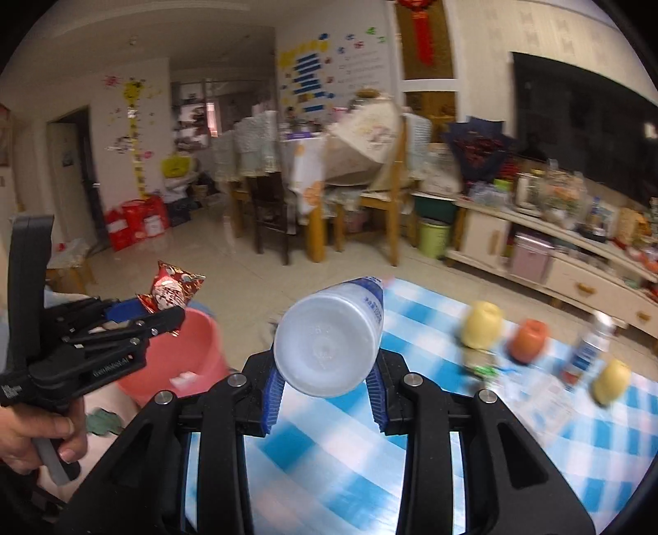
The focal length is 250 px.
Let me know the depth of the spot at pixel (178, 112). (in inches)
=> 114.9 in.
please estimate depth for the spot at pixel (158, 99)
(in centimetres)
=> 211.2 cm.
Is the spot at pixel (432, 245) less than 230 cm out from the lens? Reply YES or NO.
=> YES.
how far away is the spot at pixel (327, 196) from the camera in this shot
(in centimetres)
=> 154.4 cm.
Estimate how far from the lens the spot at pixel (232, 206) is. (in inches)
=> 80.3 in.
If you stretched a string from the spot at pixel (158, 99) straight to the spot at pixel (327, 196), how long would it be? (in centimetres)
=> 276.2 cm.
